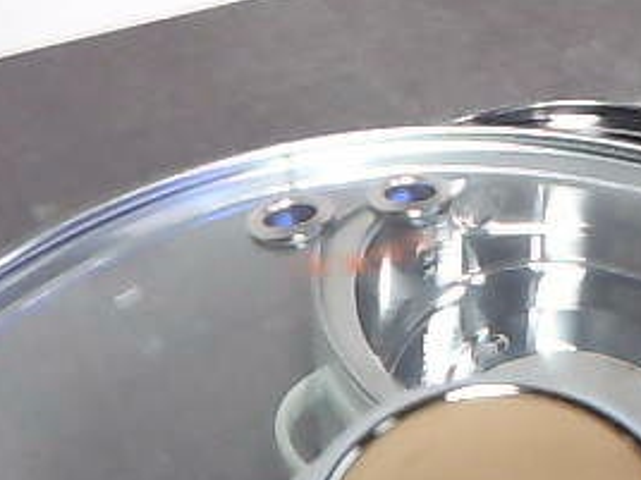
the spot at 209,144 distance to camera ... 765 mm
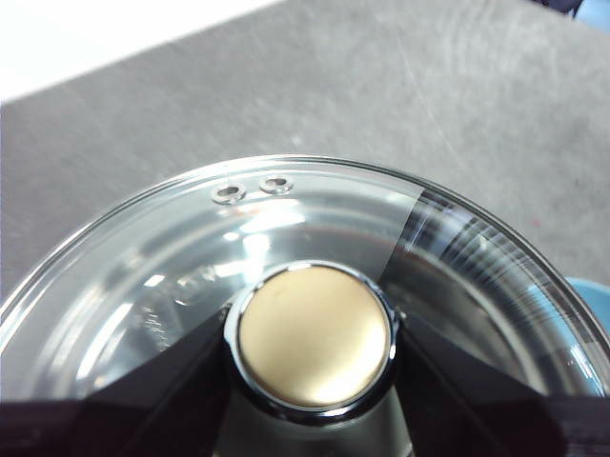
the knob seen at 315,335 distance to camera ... 101 mm
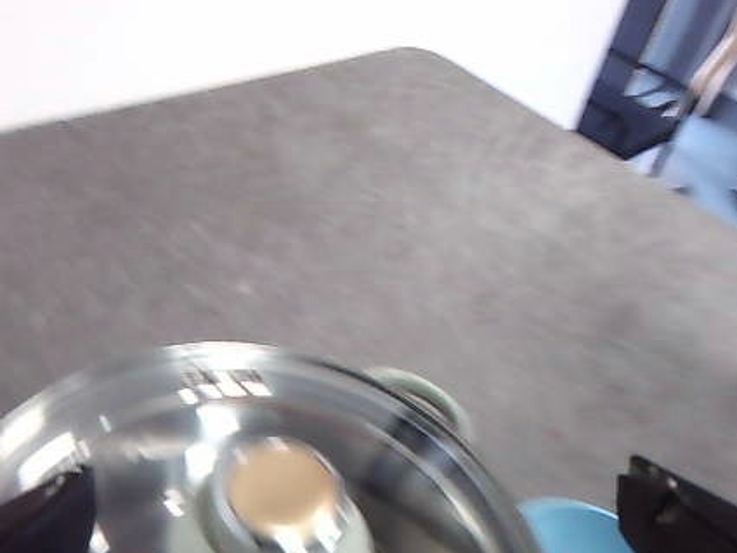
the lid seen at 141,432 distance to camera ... 355 mm
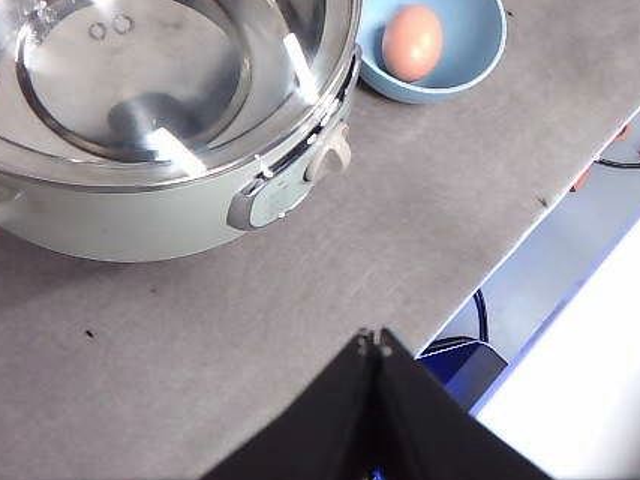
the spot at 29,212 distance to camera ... 324 mm
